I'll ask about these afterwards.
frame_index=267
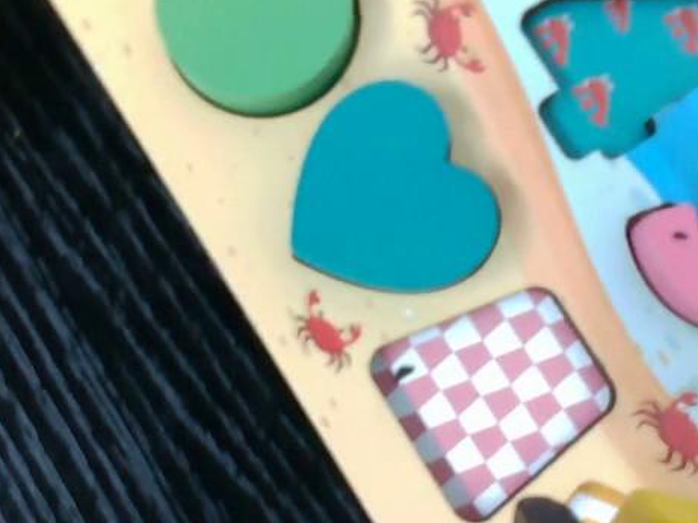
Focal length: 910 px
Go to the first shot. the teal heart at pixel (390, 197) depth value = 6.3in
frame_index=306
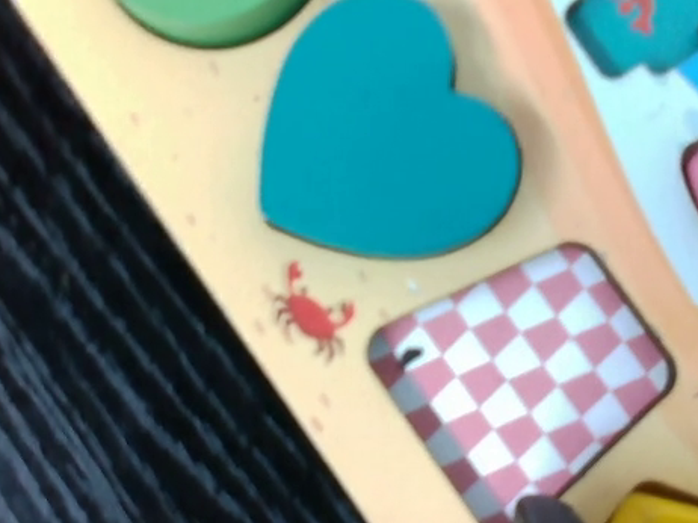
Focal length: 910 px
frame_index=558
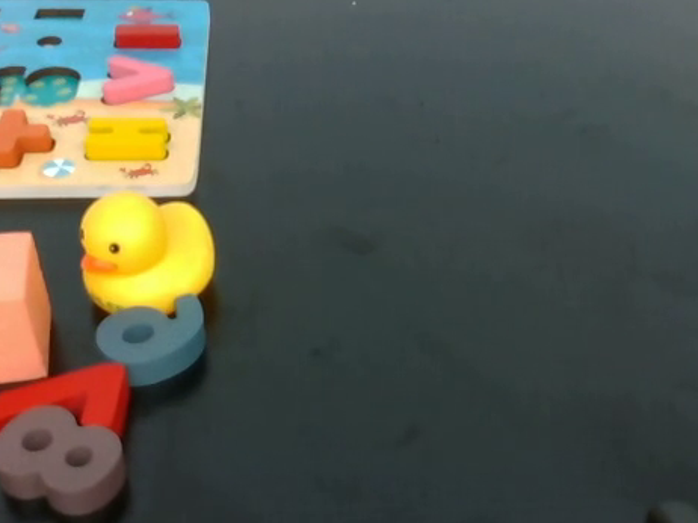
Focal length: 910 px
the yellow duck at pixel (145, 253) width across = 1.8in
